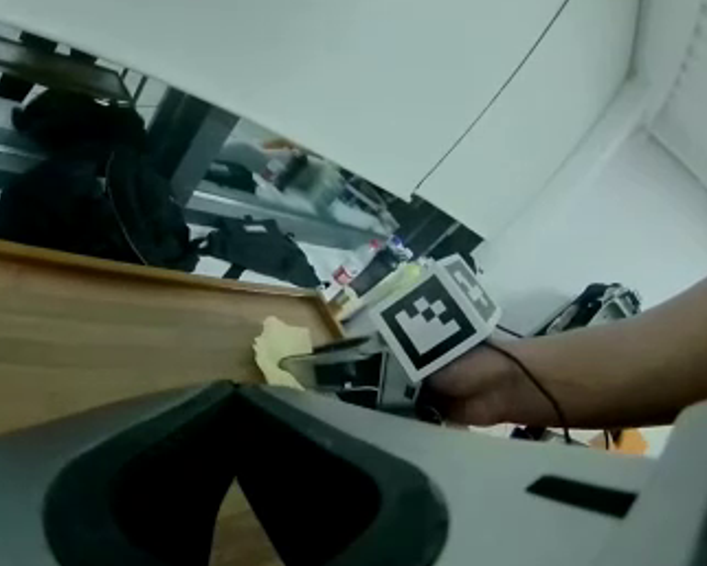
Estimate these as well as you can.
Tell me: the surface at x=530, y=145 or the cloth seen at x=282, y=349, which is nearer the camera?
The cloth seen at x=282, y=349.

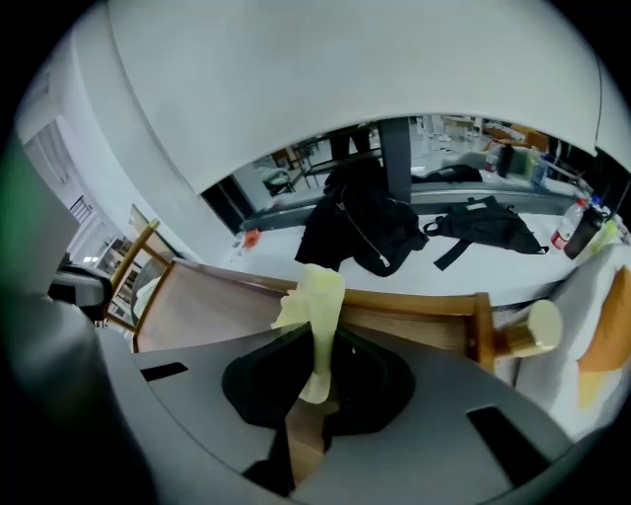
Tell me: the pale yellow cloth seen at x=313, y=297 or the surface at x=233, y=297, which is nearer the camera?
The pale yellow cloth seen at x=313, y=297.

